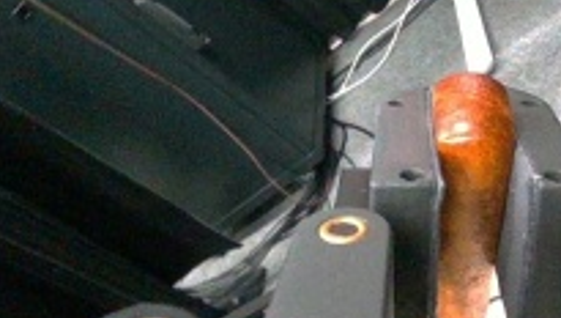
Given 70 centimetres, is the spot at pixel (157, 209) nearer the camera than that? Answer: No.
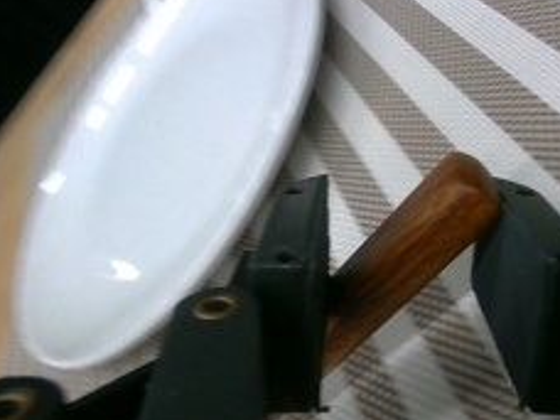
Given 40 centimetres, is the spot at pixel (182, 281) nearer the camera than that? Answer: Yes.
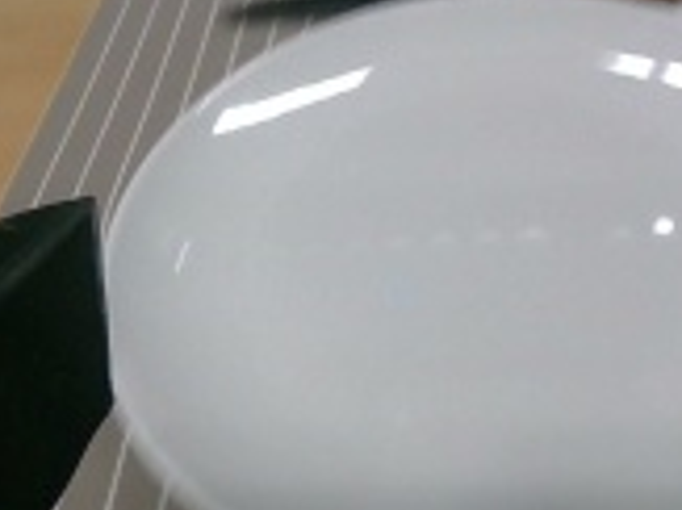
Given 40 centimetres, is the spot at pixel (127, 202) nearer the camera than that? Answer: Yes.
